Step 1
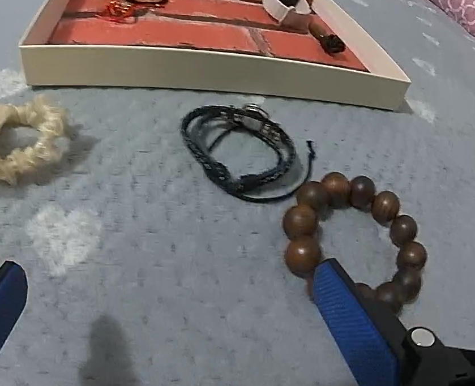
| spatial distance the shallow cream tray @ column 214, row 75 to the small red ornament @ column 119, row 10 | 15.7cm |
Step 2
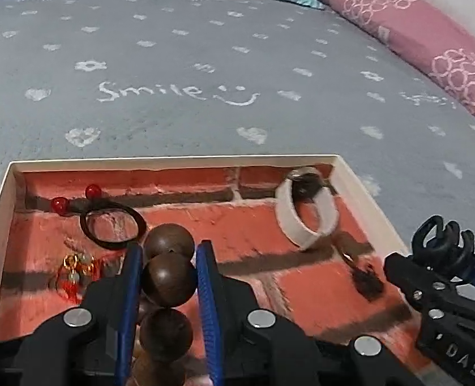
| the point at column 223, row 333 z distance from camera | 7.4cm |
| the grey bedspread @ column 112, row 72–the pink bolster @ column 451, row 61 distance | 86.6cm |
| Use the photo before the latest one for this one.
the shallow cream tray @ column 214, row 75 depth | 24.5cm |
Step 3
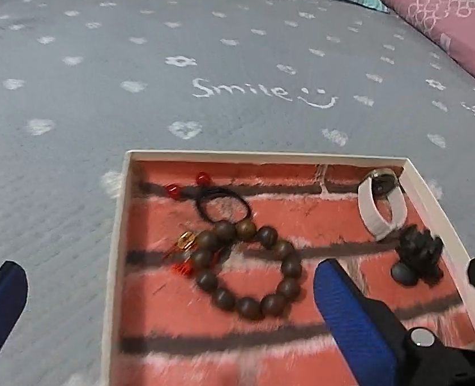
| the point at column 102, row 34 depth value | 65.0cm |
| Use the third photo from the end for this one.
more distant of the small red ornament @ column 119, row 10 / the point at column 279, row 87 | the small red ornament @ column 119, row 10 |
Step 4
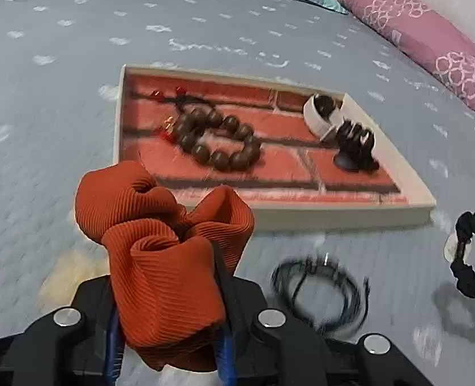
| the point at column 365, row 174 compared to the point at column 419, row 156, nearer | the point at column 365, row 174 |
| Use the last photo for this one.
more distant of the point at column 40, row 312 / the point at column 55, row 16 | the point at column 55, row 16 |
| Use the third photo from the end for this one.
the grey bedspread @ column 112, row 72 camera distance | 50.3cm |
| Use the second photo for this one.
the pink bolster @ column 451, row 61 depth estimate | 78.7cm |
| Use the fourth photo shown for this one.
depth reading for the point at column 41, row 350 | 5.8cm |
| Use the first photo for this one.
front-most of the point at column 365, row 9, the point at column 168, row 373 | the point at column 168, row 373 |
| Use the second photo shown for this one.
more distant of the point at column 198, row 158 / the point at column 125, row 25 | the point at column 125, row 25 |
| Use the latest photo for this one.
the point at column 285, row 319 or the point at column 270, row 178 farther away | the point at column 270, row 178 |
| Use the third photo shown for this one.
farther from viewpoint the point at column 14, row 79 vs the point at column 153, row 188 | the point at column 14, row 79 |
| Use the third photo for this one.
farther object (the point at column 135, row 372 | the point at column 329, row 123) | the point at column 329, row 123 |
